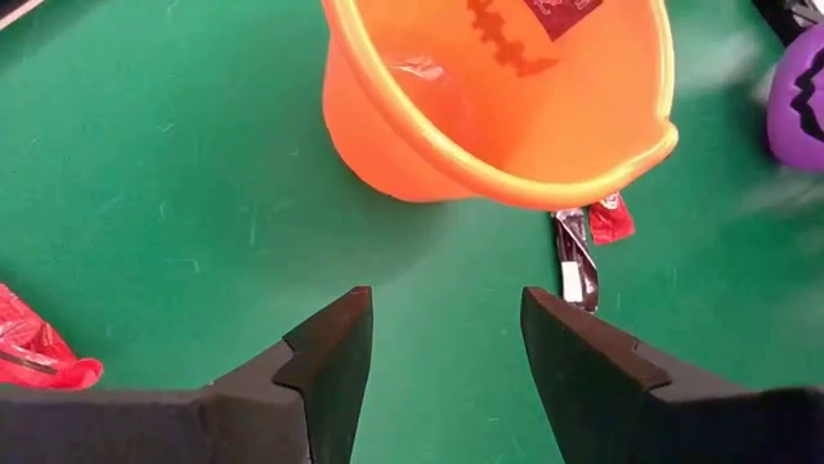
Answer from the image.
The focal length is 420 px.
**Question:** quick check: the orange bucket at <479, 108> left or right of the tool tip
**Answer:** right

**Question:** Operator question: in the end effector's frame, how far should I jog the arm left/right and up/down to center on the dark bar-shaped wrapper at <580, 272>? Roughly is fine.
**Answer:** right 113 millimetres, down 77 millimetres

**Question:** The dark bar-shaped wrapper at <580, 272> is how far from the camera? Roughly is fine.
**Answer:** approx. 312 millimetres

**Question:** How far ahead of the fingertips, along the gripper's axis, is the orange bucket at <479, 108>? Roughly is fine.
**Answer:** approx. 195 millimetres

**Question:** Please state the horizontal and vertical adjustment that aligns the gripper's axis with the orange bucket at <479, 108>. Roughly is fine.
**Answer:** right 32 millimetres, up 40 millimetres

